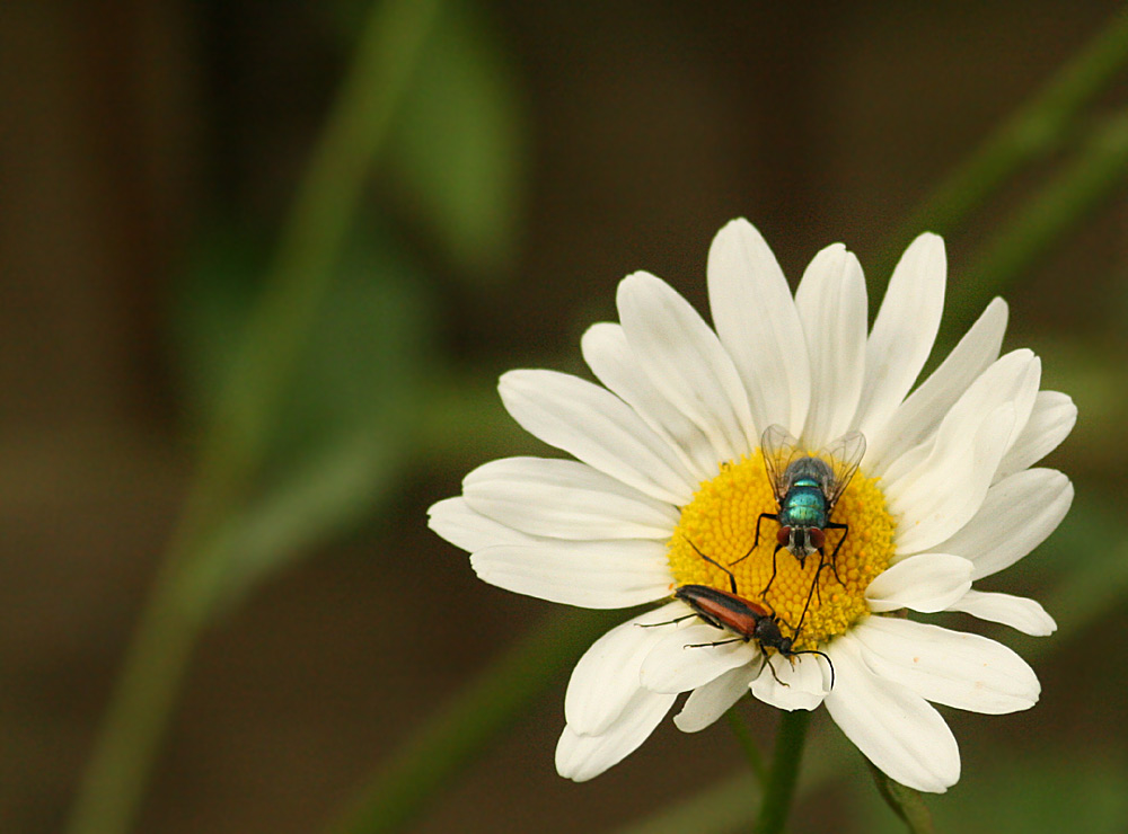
<question>width check, the daisy flower seen at [719, 490] vs 3.3 inches: is it wider
Yes or no?</question>
<answer>no</answer>
<question>So how far away from us is the yellow pollen disc seen at [792, 582] in this picture? A rough figure will do.</question>
<answer>Roughly 5 inches from the viewpoint.</answer>
